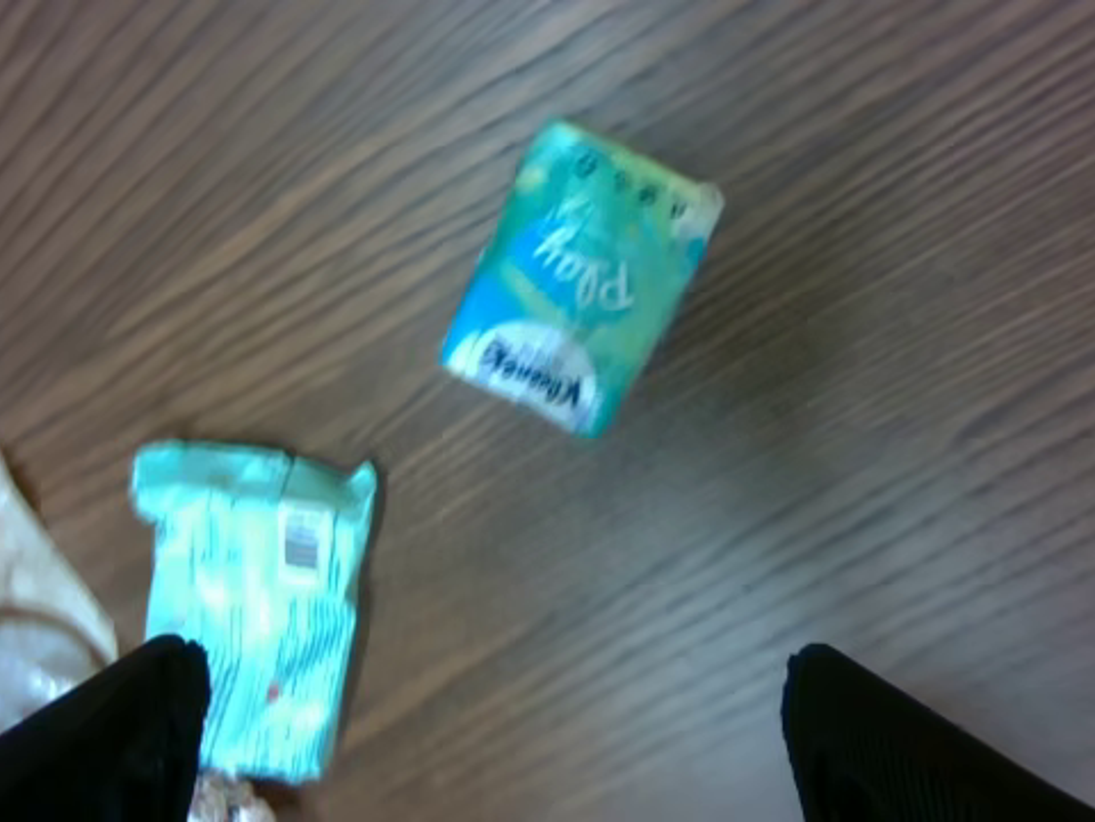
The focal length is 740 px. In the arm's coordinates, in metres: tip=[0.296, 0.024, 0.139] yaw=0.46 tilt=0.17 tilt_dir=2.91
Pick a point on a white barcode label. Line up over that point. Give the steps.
White barcode label: pixel (304, 521)
Going straight down, the gripper lands at: (565, 408)
Offset right in the image ≈ -0.084 m
Offset up in the image ≈ -0.048 m
Image right, in the arm's axes = (cos(yaw), sin(yaw)) = (cos(0.46), sin(0.46)) = (0.896, 0.444)
Image up, in the arm's axes = (-sin(yaw), cos(yaw)) = (-0.444, 0.896)
Move = offset right × image right + offset up × image up = -0.084 × (0.896, 0.444) + (-0.048) × (-0.444, 0.896) = (-0.054, -0.080) m
Goal = tip + move = (0.296, 0.024) + (-0.054, -0.080) = (0.242, -0.056) m
Length of the move = √((-0.054)² + (-0.080)²) = 0.097 m
Lined up to begin with (within 0.02 m)? 0.097 ≥ 0.02, so no
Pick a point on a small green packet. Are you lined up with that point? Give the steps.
Small green packet: pixel (258, 514)
Going straight down, the gripper lands at: (565, 408)
Offset right in the image ≈ -0.099 m
Offset up in the image ≈ -0.046 m
Image right, in the arm's axes = (cos(yaw), sin(yaw)) = (cos(0.46), sin(0.46)) = (0.896, 0.444)
Image up, in the arm's axes = (-sin(yaw), cos(yaw)) = (-0.444, 0.896)
Move = offset right × image right + offset up × image up = -0.099 × (0.896, 0.444) + (-0.046) × (-0.444, 0.896) = (-0.068, -0.085) m
Goal = tip + move = (0.296, 0.024) + (-0.068, -0.085) = (0.228, -0.061) m
Length of the move = √((-0.068)² + (-0.085)²) = 0.109 m
Lined up (within 0.02 m)? 0.109 ≥ 0.02, so no
